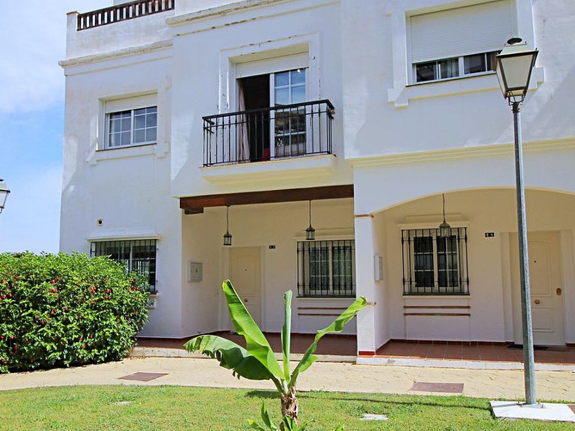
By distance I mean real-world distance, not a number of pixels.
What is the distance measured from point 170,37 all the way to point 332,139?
5256mm

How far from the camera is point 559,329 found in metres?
11.6

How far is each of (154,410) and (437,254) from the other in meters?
8.25

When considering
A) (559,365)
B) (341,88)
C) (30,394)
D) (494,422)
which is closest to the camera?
(494,422)

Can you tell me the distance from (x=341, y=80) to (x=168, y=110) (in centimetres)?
463

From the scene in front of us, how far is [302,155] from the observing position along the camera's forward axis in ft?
37.1

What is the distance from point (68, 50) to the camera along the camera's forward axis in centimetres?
1456

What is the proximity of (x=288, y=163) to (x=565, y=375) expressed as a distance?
6.18m

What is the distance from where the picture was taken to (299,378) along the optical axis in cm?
839

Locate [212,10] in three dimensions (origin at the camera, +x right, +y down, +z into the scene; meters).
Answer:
(-1.77, -4.73, 12.52)

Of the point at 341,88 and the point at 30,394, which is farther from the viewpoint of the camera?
the point at 341,88

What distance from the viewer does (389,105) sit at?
10.3m

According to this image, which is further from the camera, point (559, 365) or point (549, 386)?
point (559, 365)

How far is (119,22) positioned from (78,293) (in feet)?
25.3

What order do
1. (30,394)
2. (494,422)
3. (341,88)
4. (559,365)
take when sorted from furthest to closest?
(341,88), (559,365), (30,394), (494,422)

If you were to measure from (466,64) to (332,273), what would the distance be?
19.2 feet

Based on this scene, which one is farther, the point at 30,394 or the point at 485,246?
the point at 485,246

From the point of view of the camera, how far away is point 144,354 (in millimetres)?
11204

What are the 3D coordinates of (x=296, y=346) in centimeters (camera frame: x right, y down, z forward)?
(19, 290, 1167)

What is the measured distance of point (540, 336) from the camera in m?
11.7

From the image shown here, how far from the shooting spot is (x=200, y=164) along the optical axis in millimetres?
12203

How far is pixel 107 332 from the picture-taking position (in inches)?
414

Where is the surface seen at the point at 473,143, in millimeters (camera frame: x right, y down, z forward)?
(3255, -1248, 9688)
